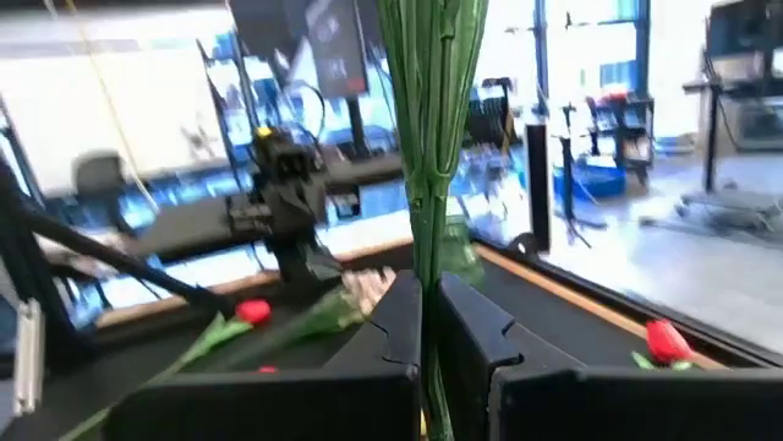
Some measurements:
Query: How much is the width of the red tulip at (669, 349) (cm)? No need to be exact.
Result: 4 cm
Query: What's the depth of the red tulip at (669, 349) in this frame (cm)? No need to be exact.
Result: 42 cm
